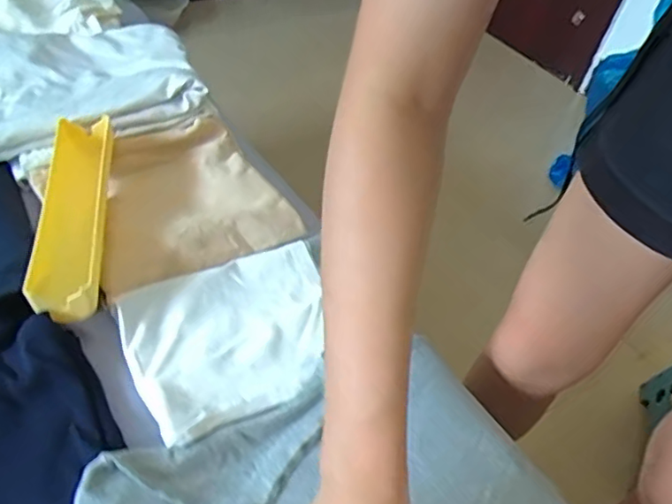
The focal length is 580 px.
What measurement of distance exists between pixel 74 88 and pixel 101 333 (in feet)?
1.164

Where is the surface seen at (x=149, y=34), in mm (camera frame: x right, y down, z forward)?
(-252, -291, 789)

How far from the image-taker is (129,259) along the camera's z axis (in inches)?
21.63

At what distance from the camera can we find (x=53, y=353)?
46.9cm

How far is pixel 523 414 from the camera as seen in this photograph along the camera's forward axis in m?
0.710

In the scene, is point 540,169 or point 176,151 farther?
point 540,169

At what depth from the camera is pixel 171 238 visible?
22.97 inches

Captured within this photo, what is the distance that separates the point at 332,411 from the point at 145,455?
7.67 inches

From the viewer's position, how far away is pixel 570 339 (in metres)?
0.562

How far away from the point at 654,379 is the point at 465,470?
2.465 feet

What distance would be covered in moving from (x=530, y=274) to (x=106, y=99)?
1.632ft

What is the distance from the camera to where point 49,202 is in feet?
1.778

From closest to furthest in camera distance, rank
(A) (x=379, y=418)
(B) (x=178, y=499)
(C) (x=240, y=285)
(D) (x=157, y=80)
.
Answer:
(A) (x=379, y=418)
(B) (x=178, y=499)
(C) (x=240, y=285)
(D) (x=157, y=80)

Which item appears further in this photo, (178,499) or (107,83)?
(107,83)

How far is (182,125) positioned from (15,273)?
28.7 centimetres

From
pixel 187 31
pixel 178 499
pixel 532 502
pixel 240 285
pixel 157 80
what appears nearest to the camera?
pixel 178 499

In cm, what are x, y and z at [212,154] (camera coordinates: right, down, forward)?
(-14.9, -11.7, 70.1)

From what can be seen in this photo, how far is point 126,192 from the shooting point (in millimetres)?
661

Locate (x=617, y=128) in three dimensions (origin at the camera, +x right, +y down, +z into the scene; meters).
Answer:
(0.218, -0.095, 0.478)

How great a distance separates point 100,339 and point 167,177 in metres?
0.234

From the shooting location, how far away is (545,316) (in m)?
0.563

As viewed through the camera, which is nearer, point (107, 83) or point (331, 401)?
point (331, 401)

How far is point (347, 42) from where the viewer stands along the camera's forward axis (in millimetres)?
2209
